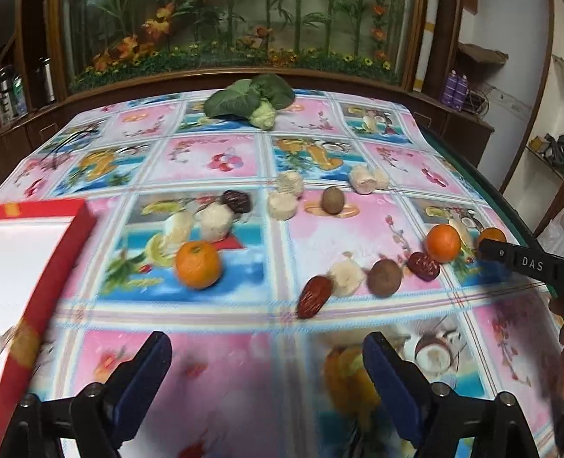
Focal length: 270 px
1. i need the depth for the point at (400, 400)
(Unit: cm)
6.7cm.
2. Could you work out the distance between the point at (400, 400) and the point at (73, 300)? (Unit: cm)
20.7cm.
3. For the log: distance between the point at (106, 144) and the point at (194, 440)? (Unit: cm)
42.5cm.
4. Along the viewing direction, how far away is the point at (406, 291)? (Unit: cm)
18.1cm.
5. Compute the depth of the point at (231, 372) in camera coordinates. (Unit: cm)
12.7cm.
